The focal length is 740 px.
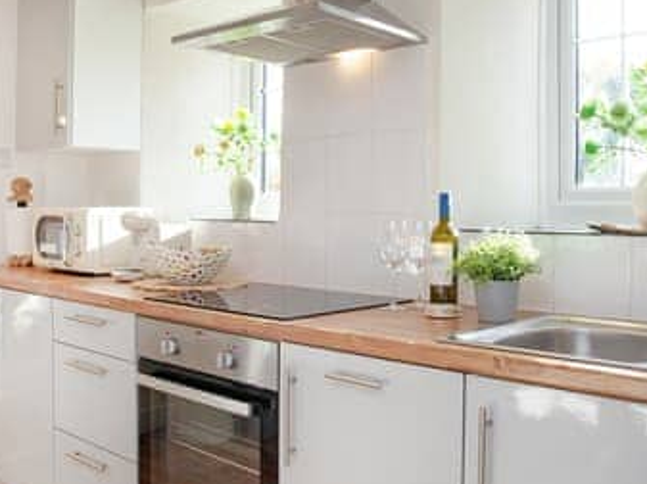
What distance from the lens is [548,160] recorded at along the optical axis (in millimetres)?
2339

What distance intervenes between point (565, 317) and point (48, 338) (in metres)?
1.72

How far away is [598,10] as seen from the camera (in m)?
2.26

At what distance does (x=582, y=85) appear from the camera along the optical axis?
7.52 feet

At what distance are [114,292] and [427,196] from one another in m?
1.02

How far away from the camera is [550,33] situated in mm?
2335

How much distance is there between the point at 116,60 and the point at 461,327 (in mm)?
2103

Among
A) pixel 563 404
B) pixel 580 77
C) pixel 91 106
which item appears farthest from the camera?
pixel 91 106

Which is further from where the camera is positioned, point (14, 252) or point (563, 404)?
point (14, 252)

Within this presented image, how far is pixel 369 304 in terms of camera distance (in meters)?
2.10

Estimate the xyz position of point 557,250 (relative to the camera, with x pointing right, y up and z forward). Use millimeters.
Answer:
(630, -22, 1953)

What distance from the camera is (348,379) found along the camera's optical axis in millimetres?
1629

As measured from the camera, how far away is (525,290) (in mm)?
2024

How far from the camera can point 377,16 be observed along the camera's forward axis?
2.01 metres

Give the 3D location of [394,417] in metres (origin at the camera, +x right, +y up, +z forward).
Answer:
(0.15, -0.37, 1.56)

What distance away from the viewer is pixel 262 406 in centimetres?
182

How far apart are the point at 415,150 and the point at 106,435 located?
1.28 metres

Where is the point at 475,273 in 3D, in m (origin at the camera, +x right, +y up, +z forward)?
(0.38, -0.08, 1.84)

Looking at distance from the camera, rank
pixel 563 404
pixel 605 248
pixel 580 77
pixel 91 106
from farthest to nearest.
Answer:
pixel 91 106 → pixel 580 77 → pixel 605 248 → pixel 563 404

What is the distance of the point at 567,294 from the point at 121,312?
4.23 ft

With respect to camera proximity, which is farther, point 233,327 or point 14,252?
point 14,252

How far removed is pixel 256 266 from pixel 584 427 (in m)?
1.65

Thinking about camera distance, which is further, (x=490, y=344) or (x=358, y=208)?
(x=358, y=208)
